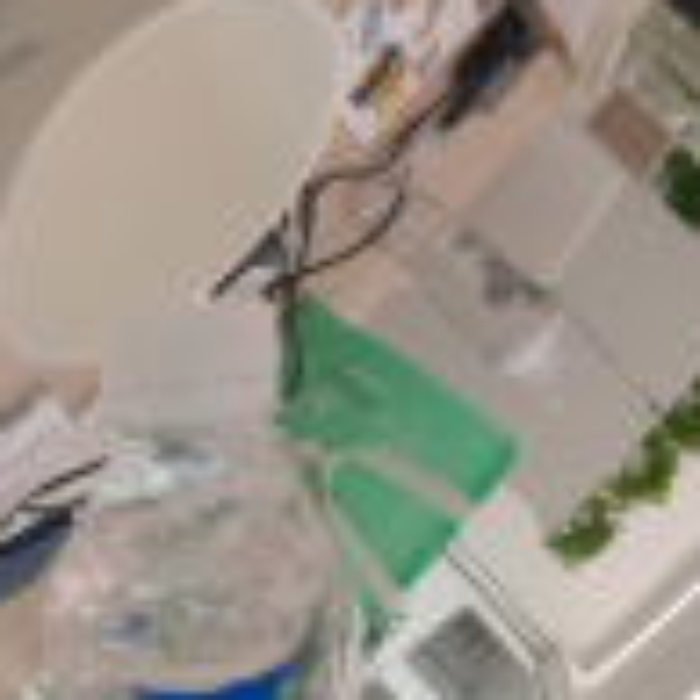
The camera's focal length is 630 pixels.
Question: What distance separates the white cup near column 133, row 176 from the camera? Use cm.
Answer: Depth: 14.2 cm.

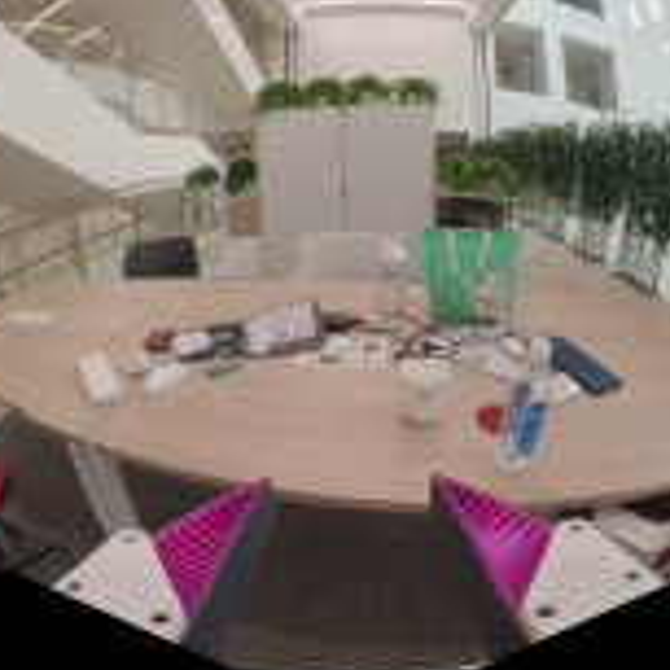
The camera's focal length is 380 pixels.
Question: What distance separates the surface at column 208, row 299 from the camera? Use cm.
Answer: Depth: 128.5 cm.

